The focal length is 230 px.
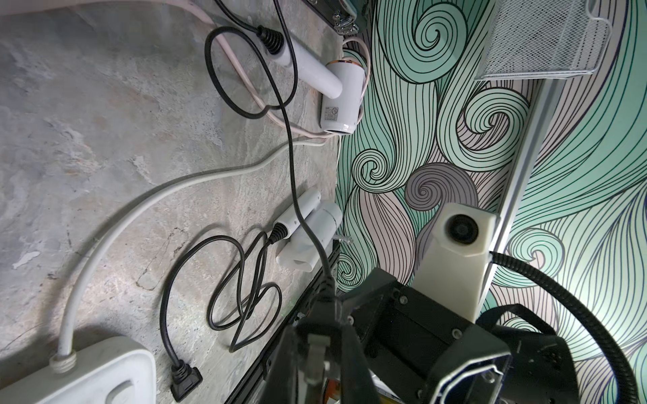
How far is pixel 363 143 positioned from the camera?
2.054ft

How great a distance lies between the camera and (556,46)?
37.1cm

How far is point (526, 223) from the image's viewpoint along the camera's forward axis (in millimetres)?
522

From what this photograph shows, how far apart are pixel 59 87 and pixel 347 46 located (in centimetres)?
50.5

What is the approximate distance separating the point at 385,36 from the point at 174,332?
65.7 centimetres

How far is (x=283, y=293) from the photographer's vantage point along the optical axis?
17.17 inches

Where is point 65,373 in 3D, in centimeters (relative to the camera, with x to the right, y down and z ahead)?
(-15.6, 9.6, 13.8)

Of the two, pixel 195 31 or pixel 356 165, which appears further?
pixel 356 165

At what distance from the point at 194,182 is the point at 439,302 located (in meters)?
0.23

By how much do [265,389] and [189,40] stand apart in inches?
9.66

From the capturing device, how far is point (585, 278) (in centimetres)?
50.7

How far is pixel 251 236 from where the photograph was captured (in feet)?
1.05

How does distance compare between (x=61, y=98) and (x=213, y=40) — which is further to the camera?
(x=213, y=40)

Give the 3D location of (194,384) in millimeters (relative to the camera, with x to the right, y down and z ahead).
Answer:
(-130, 175, 237)

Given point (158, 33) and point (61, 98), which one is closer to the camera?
point (61, 98)

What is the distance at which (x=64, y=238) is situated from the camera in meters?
0.14

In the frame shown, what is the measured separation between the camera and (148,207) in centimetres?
18.1

